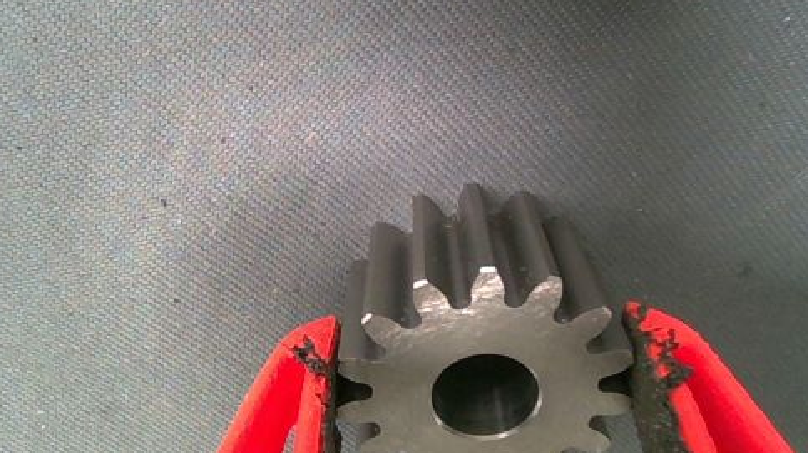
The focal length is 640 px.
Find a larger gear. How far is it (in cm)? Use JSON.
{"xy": [479, 341], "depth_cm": 8.0}
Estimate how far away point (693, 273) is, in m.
0.115
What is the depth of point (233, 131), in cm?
10.2
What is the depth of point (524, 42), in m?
0.098
